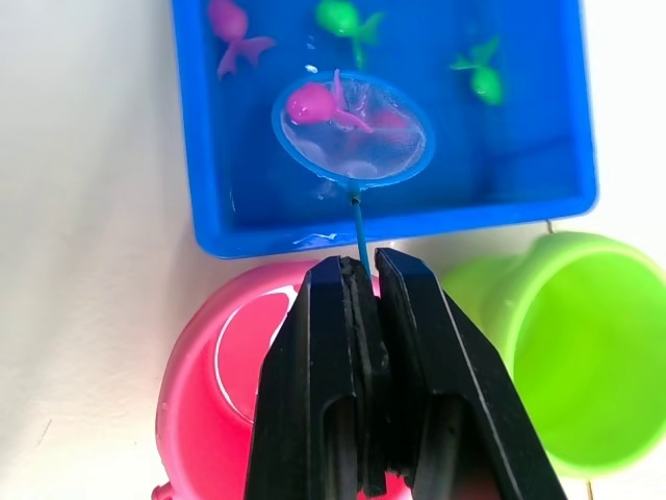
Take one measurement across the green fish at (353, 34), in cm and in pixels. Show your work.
Real size ≈ 3.7 cm
Edges: (317, 22), (376, 42)
Size in the image = √((376 − 317)² + (42 − 22)²) = 62 px
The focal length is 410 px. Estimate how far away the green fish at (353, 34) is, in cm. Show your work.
Distance = focal length × real size / size in the image = 410 × 3.7 / 62 = 24.5 cm
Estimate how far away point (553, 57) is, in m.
0.220
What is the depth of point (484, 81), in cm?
24.9
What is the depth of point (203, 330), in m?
0.152
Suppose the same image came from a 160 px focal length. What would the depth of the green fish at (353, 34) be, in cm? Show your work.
Distance = focal length × real size / size in the image = 160 × 3.7 / 62 = 9.5 cm
